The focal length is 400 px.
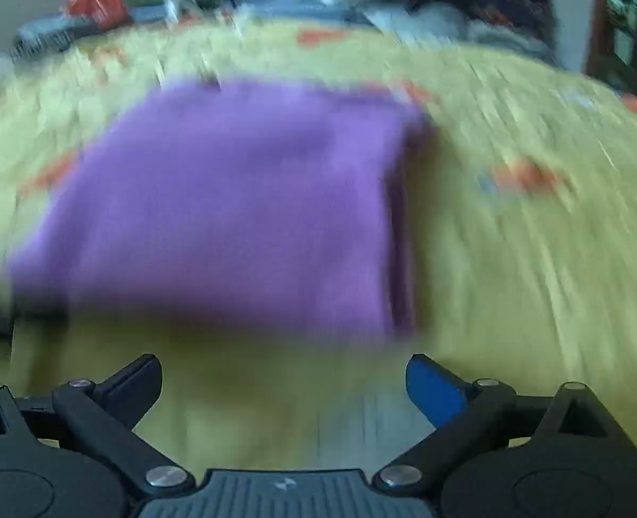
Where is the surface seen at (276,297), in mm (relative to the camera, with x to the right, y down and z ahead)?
(-18, 17, 174)

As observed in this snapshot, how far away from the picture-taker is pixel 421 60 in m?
0.543

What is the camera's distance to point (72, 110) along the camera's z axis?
17.50 inches

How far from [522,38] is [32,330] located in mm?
2121

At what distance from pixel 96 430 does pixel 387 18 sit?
2.100 metres

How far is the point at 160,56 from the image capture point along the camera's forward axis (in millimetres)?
621

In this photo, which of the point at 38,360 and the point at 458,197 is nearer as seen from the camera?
the point at 38,360

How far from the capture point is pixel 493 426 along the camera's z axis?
0.242ft

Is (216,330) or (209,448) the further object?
(216,330)

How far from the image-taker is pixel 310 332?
0.179 metres

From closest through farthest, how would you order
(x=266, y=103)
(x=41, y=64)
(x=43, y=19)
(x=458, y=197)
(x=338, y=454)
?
1. (x=338, y=454)
2. (x=458, y=197)
3. (x=266, y=103)
4. (x=41, y=64)
5. (x=43, y=19)

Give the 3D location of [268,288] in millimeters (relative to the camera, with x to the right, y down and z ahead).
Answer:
(-22, 13, 178)

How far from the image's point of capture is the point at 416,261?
0.211 metres

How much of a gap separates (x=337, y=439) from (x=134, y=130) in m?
0.250

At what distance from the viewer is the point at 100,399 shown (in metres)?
0.086

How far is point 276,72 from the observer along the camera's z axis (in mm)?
498

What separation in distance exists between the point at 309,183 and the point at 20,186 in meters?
0.285

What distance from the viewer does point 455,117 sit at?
36.6 cm

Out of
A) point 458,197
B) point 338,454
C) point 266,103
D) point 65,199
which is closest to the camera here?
point 338,454

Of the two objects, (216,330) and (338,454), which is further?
(216,330)

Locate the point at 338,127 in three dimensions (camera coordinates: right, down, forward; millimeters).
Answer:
(15, -91, 270)

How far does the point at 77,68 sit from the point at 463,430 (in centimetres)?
84.3

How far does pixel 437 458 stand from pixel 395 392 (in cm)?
9.7
